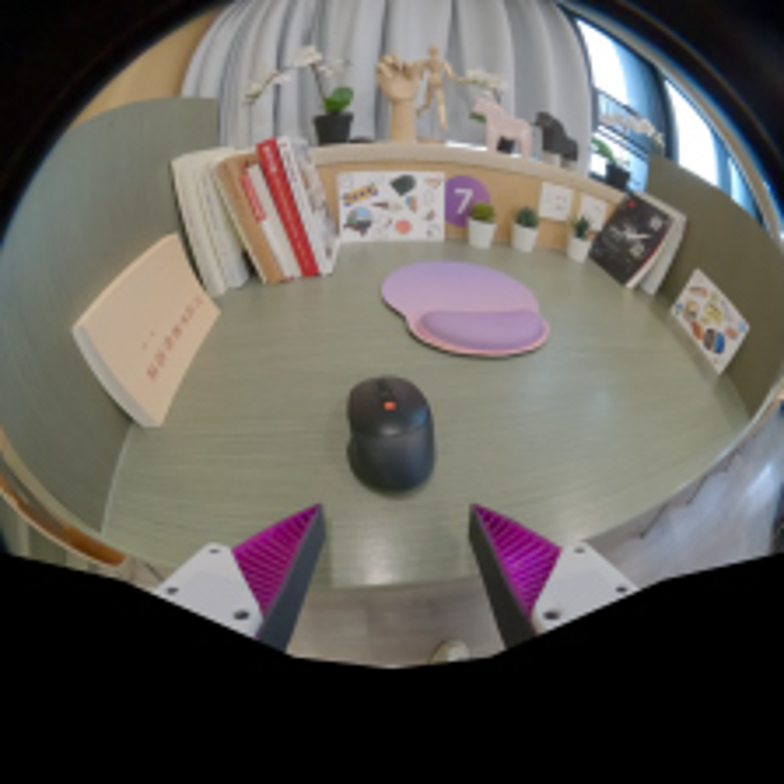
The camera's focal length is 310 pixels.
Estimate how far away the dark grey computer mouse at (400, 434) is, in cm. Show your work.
True size ≈ 5.8 cm
Edge pixels: (351, 434), (432, 434)
Size in pixels = 432 - 351 = 81 px
Depth = focal length * true size / size in pixels = 310 * 5.8 / 81 = 22.2 cm
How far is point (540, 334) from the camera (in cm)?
34.1
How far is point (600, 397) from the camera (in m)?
0.287
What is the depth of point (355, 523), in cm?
20.7
